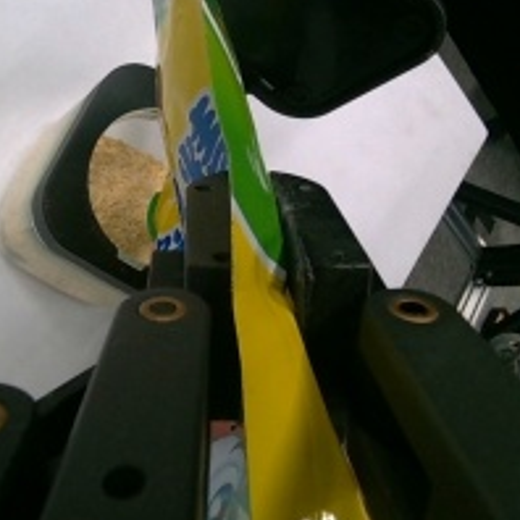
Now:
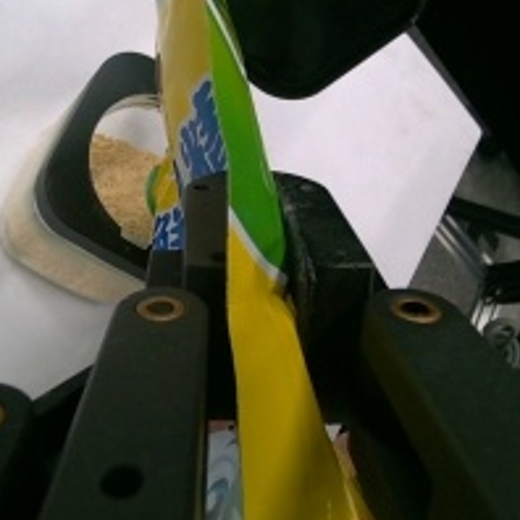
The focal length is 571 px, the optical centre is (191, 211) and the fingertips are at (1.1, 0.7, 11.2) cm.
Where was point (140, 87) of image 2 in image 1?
[141, 102]
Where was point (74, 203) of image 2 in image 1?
[71, 223]
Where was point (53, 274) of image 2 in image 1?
[49, 277]
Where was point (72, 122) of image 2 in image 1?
[72, 137]
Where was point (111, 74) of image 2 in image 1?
[114, 88]
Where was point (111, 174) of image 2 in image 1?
[111, 176]
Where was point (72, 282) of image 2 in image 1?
[67, 285]
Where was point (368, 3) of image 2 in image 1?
[385, 34]
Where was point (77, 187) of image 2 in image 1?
[74, 207]
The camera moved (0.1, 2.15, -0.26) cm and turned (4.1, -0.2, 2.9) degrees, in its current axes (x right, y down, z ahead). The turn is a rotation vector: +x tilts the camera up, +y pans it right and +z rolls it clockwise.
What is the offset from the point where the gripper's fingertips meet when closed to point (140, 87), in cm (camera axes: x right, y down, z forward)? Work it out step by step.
Match in image 1: (141, 102)
Lens distortion: small
Corrected for the turn = (141, 102) rotated by (-4.1, 0.2, -2.9) degrees = (139, 146)
Shift in y = 146 − 87 = 59 px
Pixels from centre = 146 − 211 = -65 px
Depth = (focal length × move down − pixels from centre × move ahead) ÷ shift = (571 × 2.15 − (-65) × (-0.26)) ÷ 59 = (1227.65 − 16.9) ÷ 59 = 1210.75 ÷ 59 = 20.5 cm
Right of the camera = (x − centre x) × depth ÷ focal length = (140 − 191) × 20.5 ÷ 571 = -1.8 cm
Down from the camera = (y − centre y) × depth ÷ focal length = (87 − 211) × 20.5 ÷ 571 = -4.5 cm
From the fingertips = (right, down, depth) − fingertips = (-1.8, -4.5, 20.5) − (1.1, 0.7, 11.2) = (-2.9, -5.2, 9.3) cm
If I closed now, would that point be between the fingertips? no
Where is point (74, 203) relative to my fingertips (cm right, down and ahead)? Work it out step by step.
Match in image 1: (71, 223)
Lens distortion: small
Corrected for the turn = (71, 223) rotated by (-4.1, 0.2, -2.9) degrees = (74, 270)
Shift in y = 270 − 203 = 67 px
Pixels from centre = 270 − 211 = 59 px
Depth = (focal length × move down − pixels from centre × move ahead) ÷ shift = (571 × 2.15 − 59 × (-0.26)) ÷ 67 = (1227.65 − (-15.34)) ÷ 67 = 1242.99 ÷ 67 = 18.6 cm
Right of the camera = (x − centre x) × depth ÷ focal length = (74 − 191) × 18.6 ÷ 571 = -3.8 cm
Down from the camera = (y − centre y) × depth ÷ focal length = (203 − 211) × 18.6 ÷ 571 = -0.3 cm
From the fingertips = (right, down, depth) − fingertips = (-3.8, -0.3, 18.6) − (1.1, 0.7, 11.2) = (-4.9, -1.0, 7.4) cm
If I closed now, would that point be between the fingertips? no
